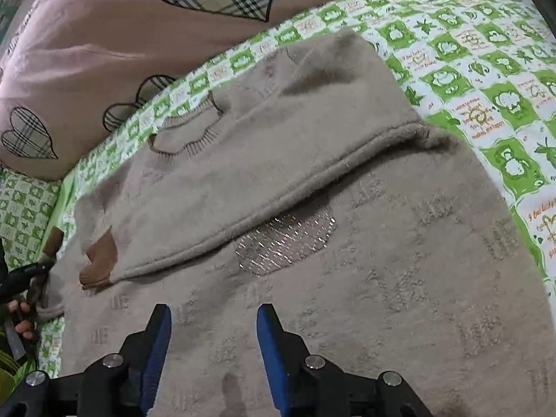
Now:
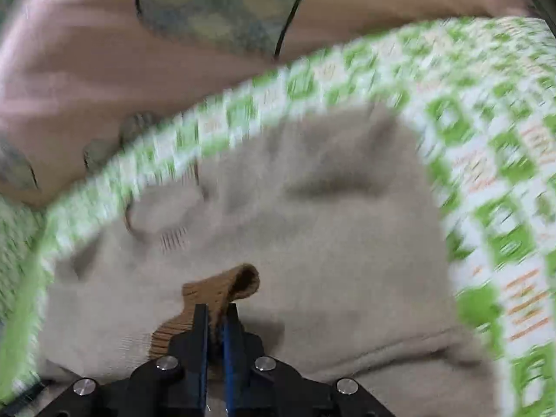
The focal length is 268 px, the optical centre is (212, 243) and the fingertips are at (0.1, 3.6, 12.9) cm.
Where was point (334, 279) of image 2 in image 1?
[326, 129]
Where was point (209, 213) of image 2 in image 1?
[225, 122]
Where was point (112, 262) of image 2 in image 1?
[135, 181]
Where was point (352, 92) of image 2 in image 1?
[326, 33]
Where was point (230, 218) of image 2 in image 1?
[243, 117]
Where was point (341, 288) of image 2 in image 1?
[332, 132]
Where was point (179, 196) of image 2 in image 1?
[198, 119]
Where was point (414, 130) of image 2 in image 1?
[371, 44]
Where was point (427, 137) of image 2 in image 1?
[381, 46]
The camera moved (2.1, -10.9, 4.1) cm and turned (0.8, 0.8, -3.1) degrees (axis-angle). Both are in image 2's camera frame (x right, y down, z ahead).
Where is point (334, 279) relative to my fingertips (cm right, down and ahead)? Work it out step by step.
In image 1: (326, 129)
Lens distortion: too large to triangulate
Depth by eye ≈ 15.1 cm
Right of the camera ≈ 7.5 cm
Down from the camera ≈ 2.2 cm
Offset = (right, down, depth) − fingertips = (7.5, 2.2, 15.1) − (0.1, 3.6, 12.9) = (7.4, -1.4, 2.2) cm
Between the fingers? no
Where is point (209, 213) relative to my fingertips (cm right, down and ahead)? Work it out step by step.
In image 1: (225, 122)
Lens distortion: too large to triangulate
Depth by eye ≈ 24.9 cm
Right of the camera = (x − centre x) × depth / focal length = (209 − 212) × 24.9 / 268 = -0.3 cm
Down from the camera = (y − centre y) × depth / focal length = (213 − 243) × 24.9 / 268 = -2.8 cm
Offset = (right, down, depth) − fingertips = (-0.3, -2.8, 24.9) − (0.1, 3.6, 12.9) = (-0.4, -6.4, 12.0) cm
Between the fingers? no
